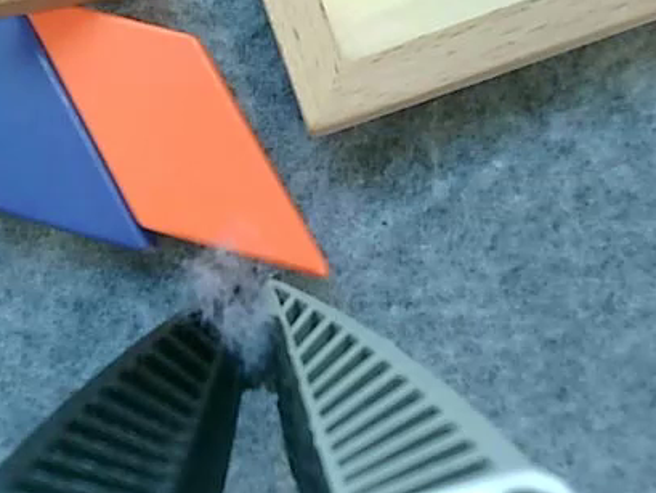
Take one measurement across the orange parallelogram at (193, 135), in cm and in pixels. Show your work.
Physical size ≈ 2.5 cm
Edges: (116, 180), (240, 109)
Apparent size = √((240 − 116)² + (180 − 109)²) = 143 px
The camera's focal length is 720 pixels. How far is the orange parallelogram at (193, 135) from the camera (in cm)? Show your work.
Distance from the camera = focal length × physical size / apparent size = 720 × 2.5 / 143 = 12.6 cm
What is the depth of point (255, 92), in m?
0.14
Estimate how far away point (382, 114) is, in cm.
12.6
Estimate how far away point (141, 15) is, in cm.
13.8
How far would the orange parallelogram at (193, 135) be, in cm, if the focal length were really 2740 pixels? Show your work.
Distance from the camera = focal length × physical size / apparent size = 2740 × 2.5 / 143 = 47.9 cm
